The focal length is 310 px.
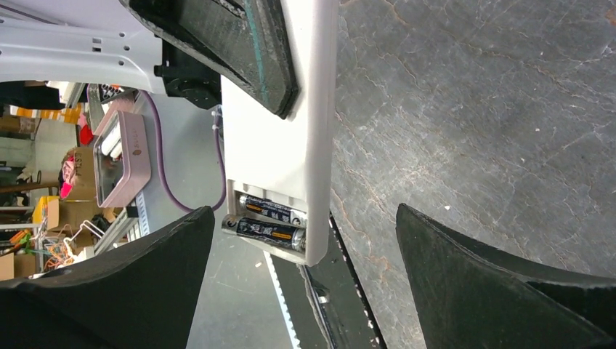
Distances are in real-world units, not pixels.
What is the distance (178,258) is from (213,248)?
453 mm

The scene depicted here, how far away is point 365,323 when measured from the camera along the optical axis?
34.2 centimetres

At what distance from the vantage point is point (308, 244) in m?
0.13

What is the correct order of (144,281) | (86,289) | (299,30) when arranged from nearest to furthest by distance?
1. (86,289)
2. (144,281)
3. (299,30)

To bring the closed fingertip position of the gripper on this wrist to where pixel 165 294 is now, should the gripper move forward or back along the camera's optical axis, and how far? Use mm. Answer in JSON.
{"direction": "back", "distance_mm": 51}

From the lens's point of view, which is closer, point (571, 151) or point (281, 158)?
point (281, 158)

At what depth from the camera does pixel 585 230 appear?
23.1 cm

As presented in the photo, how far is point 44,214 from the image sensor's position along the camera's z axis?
2.73m

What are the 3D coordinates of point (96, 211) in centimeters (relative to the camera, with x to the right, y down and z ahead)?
(-182.1, 32.0, 269.7)

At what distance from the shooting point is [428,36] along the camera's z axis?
0.32 m

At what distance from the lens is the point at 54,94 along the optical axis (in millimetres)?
1204

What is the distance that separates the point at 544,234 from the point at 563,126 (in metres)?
0.09

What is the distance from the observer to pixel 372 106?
35.6cm

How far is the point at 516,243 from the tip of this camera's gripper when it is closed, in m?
0.21

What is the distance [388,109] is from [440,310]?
27.2 centimetres

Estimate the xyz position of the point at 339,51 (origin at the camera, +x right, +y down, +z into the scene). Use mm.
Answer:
(41, -154, 392)

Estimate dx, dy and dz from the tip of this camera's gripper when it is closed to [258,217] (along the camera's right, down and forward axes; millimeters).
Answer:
(-22, 3, 0)

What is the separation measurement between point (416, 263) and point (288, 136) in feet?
0.23

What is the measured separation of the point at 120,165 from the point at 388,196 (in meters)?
0.74

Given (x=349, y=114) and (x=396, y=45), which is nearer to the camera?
(x=396, y=45)

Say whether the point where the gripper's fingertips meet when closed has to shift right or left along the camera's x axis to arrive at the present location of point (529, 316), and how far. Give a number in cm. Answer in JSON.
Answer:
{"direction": "right", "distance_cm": 4.5}

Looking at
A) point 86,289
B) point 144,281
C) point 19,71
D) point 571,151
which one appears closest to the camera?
point 86,289

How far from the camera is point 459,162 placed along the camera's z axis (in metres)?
0.29

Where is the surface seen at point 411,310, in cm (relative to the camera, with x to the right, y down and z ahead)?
(10.5, 13.5, 31.1)

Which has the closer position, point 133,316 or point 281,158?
point 133,316

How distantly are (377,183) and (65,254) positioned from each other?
3.18 meters

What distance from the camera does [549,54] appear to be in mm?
252
